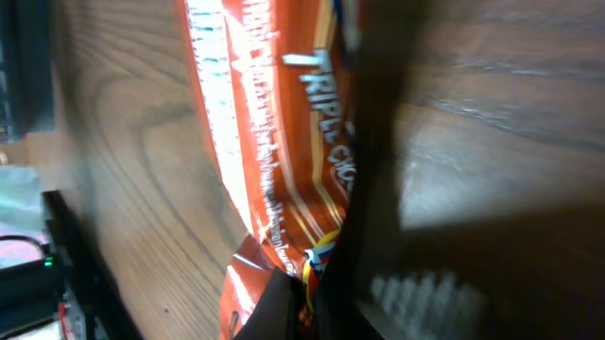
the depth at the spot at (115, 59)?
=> About 8.5in from the camera.
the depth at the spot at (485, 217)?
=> About 2.5in from the camera.
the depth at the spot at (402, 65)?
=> About 2.8in from the camera.
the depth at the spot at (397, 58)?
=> About 2.8in from the camera.
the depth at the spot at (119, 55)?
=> About 8.2in from the camera.
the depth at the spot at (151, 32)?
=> About 6.6in from the camera.
